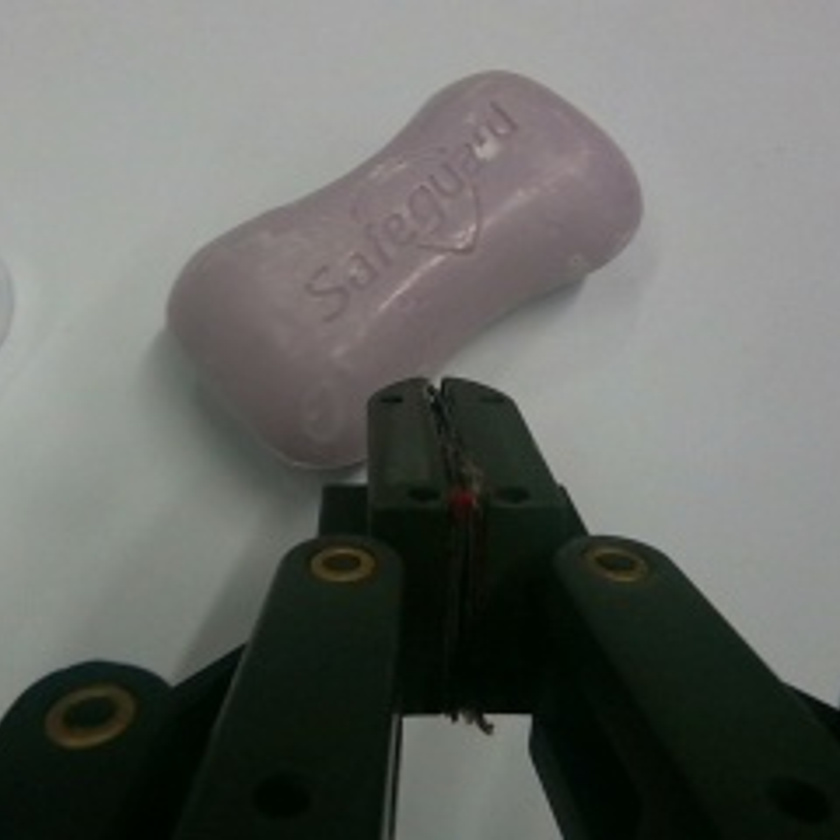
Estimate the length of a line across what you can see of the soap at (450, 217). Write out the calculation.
Actual size ≈ 8.6 cm
Edges: (223, 401), (580, 113)
Size in the image = sqrt((580 - 223)^2 + (401 - 113)^2) = 459 px
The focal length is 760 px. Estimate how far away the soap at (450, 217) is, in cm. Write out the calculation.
Distance = focal length * actual size / size in the image = 760 * 8.6 / 459 = 14.2 cm
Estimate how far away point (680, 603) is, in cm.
6.9
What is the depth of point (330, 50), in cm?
19.5
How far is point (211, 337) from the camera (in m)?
0.13
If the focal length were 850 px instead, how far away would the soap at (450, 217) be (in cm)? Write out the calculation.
Distance = focal length * actual size / size in the image = 850 * 8.6 / 459 = 15.9 cm
